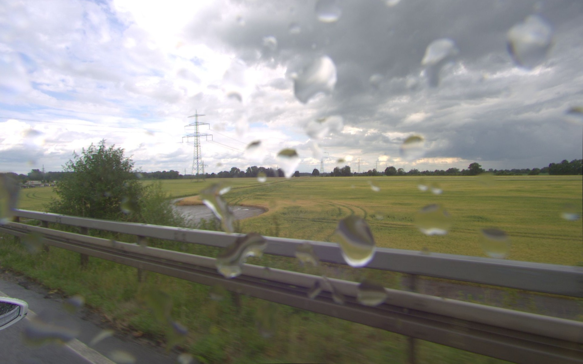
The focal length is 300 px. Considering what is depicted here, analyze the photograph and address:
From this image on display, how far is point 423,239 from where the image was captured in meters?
23.8

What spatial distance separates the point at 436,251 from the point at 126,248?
63.5 feet

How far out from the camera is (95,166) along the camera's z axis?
915 cm

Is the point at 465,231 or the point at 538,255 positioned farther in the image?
the point at 465,231

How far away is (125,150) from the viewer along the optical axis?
10.4 meters

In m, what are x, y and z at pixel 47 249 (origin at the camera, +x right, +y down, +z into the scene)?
(-5.43, 1.33, 6.62)

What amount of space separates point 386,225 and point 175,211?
27.3 metres

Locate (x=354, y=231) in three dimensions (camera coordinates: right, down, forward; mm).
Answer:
(5763, 3898, 27494)

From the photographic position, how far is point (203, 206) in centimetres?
6133

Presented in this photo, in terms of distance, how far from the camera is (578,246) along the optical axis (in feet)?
69.1

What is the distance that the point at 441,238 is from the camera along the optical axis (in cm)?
2405

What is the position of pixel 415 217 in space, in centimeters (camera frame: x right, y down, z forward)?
(1532, 359, 3702)

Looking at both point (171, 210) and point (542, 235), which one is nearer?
point (171, 210)

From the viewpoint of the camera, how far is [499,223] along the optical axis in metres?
31.9

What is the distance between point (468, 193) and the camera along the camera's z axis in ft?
258

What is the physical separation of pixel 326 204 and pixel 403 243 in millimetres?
30239

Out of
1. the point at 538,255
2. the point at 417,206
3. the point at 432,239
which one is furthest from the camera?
the point at 417,206

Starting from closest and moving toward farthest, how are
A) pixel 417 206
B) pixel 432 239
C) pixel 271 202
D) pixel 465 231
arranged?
pixel 432 239 < pixel 465 231 < pixel 417 206 < pixel 271 202

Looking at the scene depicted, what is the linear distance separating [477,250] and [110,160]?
877 inches

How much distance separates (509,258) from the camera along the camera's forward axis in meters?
18.4

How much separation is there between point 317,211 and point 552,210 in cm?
3162

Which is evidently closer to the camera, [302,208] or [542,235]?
[542,235]

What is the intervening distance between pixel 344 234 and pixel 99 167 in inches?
806
